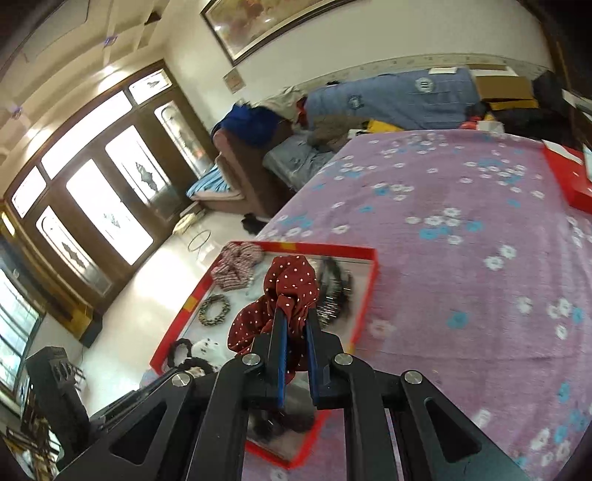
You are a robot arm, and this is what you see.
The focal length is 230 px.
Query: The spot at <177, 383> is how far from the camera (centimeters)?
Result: 6.2 cm
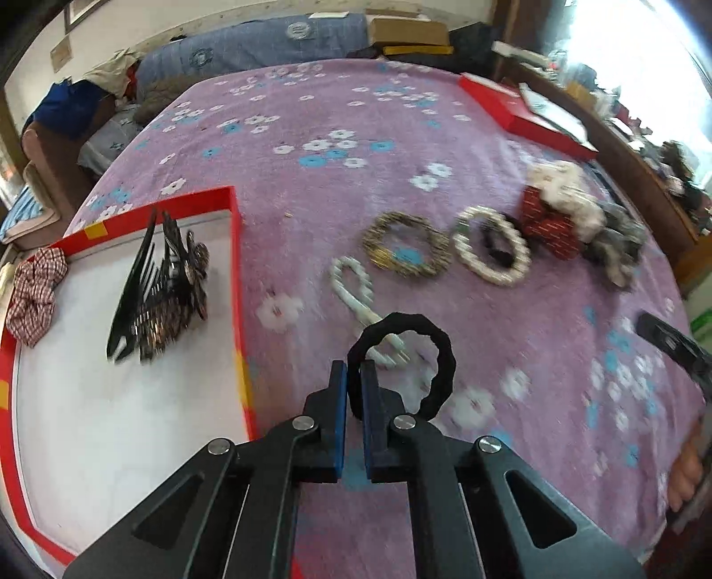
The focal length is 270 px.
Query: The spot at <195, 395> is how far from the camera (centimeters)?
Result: 12.5 cm
